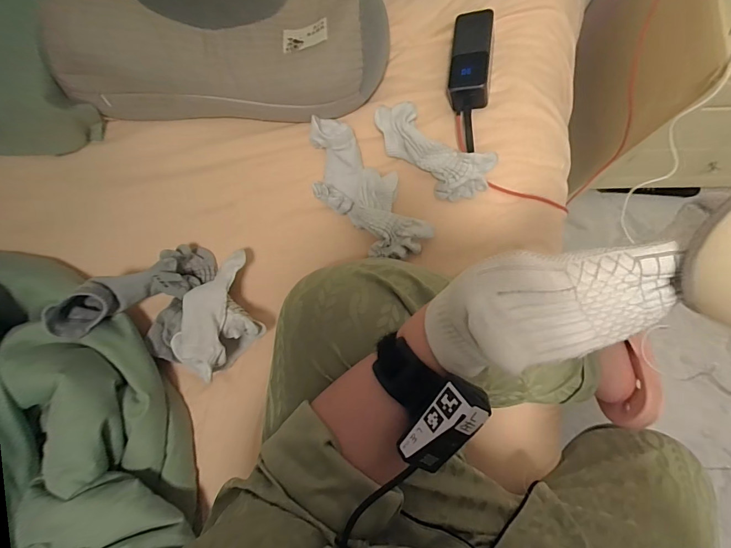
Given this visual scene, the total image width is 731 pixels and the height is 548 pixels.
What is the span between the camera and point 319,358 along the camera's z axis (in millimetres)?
343

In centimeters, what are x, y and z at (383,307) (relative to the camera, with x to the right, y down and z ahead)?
(1.7, 3.3, 35.8)

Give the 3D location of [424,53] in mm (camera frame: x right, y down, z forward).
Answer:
(92, -346, 578)

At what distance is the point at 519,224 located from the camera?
1.743 feet

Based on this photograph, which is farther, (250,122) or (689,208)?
(250,122)

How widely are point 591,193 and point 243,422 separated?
3.370 ft

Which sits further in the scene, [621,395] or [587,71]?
[587,71]

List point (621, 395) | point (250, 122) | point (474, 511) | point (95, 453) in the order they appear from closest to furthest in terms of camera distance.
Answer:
point (474, 511), point (95, 453), point (621, 395), point (250, 122)

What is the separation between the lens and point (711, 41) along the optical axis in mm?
562

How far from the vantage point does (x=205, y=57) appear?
1.666ft

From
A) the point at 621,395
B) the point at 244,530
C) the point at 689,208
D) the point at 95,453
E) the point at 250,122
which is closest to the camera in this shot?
the point at 689,208

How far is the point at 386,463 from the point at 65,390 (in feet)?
1.26

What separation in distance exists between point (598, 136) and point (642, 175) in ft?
0.44

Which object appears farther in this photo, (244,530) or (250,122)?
(250,122)

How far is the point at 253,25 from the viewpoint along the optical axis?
50.5 centimetres

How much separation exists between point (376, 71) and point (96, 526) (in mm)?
680

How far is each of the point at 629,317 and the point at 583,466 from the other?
39.9 cm

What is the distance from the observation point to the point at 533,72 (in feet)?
1.83

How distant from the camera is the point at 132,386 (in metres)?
0.46

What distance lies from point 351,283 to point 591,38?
90.1 centimetres

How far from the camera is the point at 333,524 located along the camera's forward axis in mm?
273

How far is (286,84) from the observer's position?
52.1 cm

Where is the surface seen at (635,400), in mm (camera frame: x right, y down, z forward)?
(361, 169, 493)
